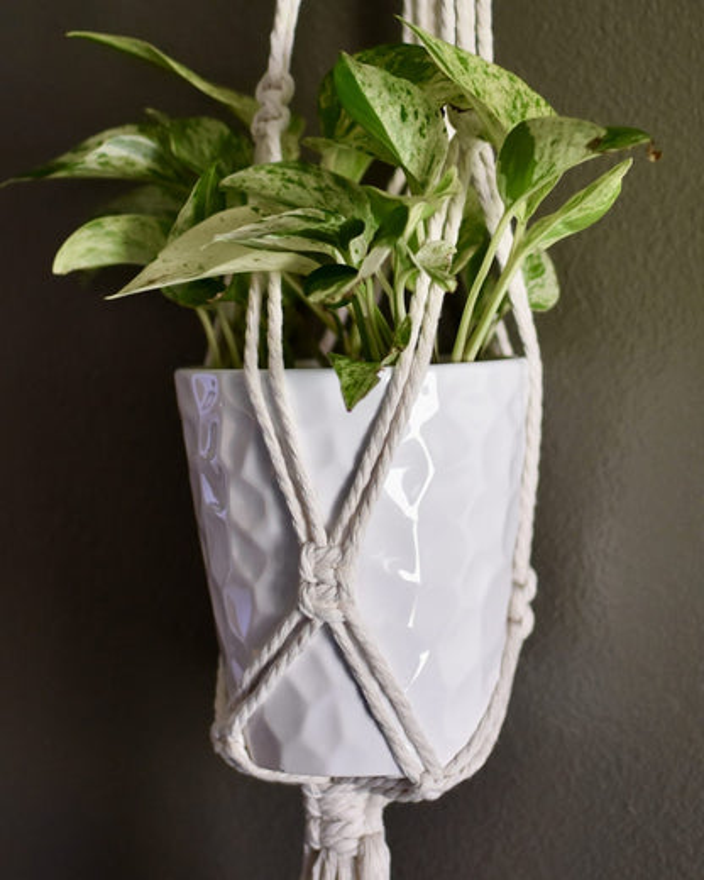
Q1. distance camera the white ceramic pot
(in mm) Answer in JSON.
A1. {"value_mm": 467}

Q2. Compute the depth of the pothos plant @ (341,209) in camera coordinates. (in mm) Answer in JSON.
A2. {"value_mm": 455}

Q3. Camera distance of the variegated green leaf @ (214,256) (mm)? Answer in JSON.
A3. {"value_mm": 456}

Q4. What's the camera depth reading for the plant stem @ (476,290) (mm)? Answer in JSON.
A4. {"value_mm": 481}

